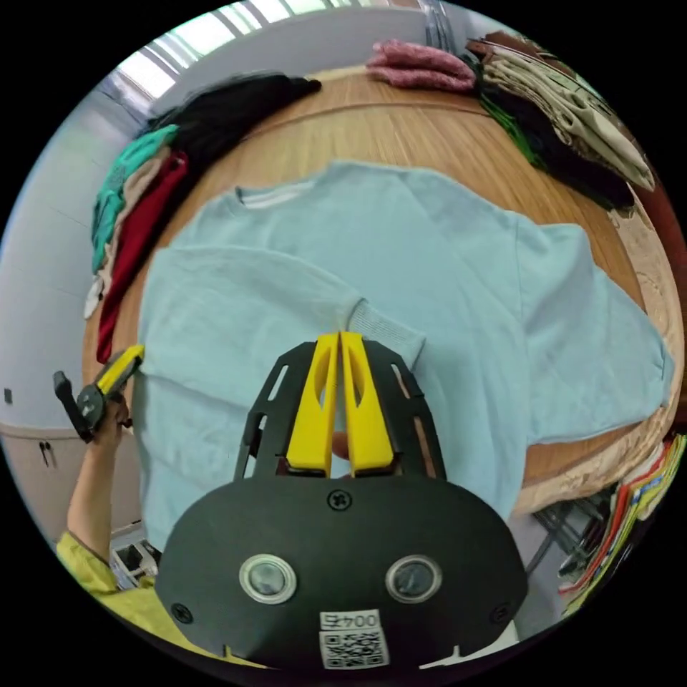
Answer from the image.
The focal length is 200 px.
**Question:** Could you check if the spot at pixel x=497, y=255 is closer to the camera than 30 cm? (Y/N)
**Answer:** Y

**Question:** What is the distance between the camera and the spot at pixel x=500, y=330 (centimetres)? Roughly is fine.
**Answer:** Around 18 cm

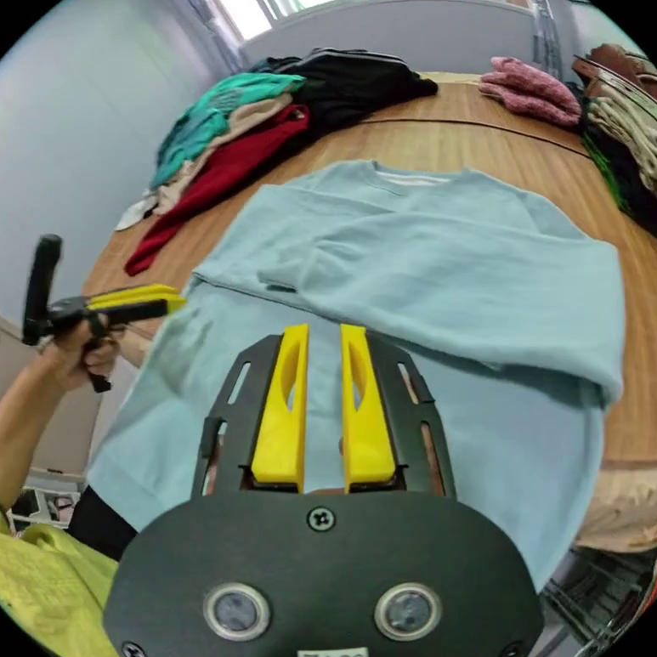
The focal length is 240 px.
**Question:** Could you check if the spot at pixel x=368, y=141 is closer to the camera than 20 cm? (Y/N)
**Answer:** N

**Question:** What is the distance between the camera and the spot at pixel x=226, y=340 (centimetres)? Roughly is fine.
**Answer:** Around 36 cm

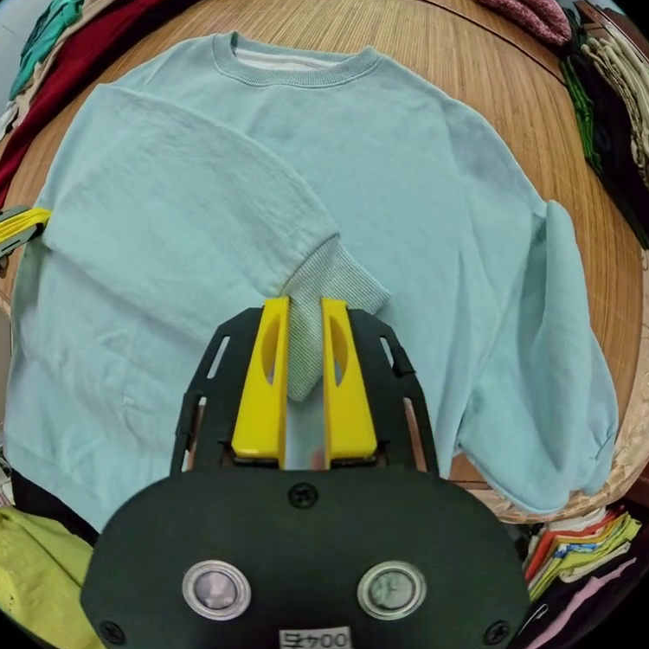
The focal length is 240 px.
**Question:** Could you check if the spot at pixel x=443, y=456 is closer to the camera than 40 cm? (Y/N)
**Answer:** Y

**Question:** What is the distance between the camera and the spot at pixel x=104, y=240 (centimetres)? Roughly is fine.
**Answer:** Around 20 cm

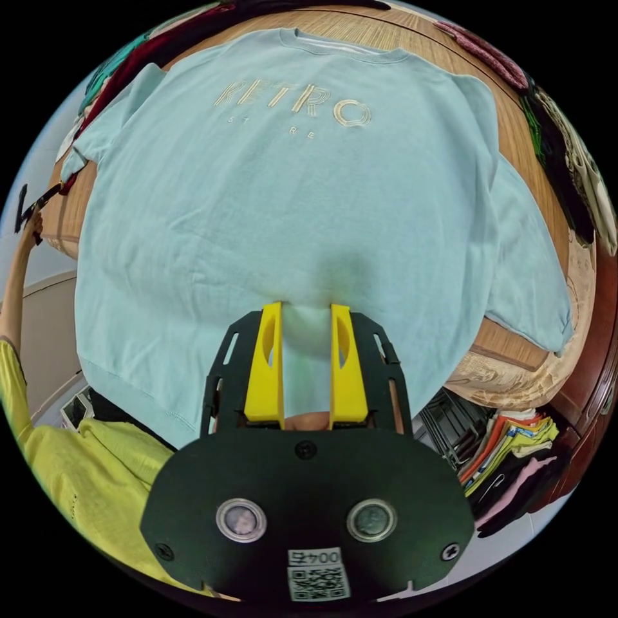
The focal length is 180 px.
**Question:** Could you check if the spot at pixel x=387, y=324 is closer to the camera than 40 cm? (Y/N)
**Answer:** Y

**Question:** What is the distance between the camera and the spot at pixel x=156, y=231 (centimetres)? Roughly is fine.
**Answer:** Around 18 cm

